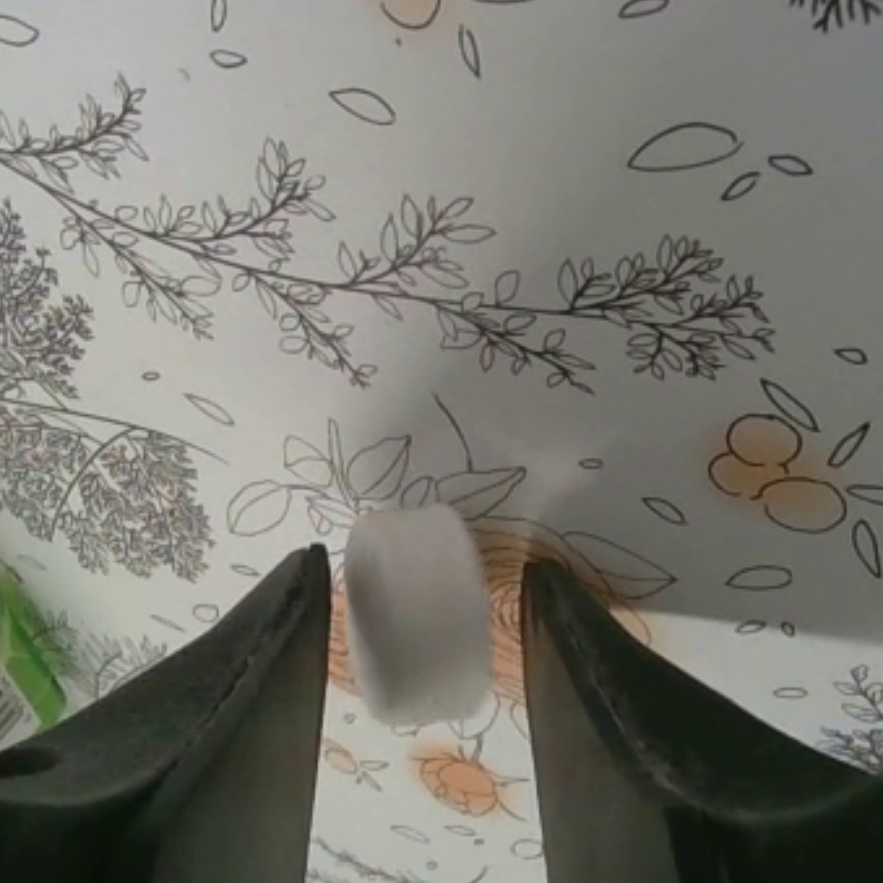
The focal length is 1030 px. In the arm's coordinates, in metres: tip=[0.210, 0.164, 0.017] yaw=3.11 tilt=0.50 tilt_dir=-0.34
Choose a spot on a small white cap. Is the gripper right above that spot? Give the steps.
Small white cap: at (418, 605)
Going straight down, the gripper lands at: (425, 575)
Error right in the image ≈ 0.000 m
Error up in the image ≈ -0.003 m
Image right, in the arm's axes = (cos(yaw), sin(yaw)) = (cos(3.11), sin(3.11)) = (-1.000, 0.032)
Image up, in the arm's axes = (-sin(yaw), cos(yaw)) = (-0.032, -1.000)
Move = error right * image right + error up * image up = 0.000 * (-1.000, 0.032) + (-0.003) * (-0.032, -1.000) = (0.000, 0.003) m
Target = tip + move = (0.210, 0.164) + (0.000, 0.003) = (0.210, 0.167) m
Length of the move = sqrt(0.000^2 + 0.003^2) = 0.003 m
Lined up (within 0.02 m)? 0.003 < 0.02, so yes
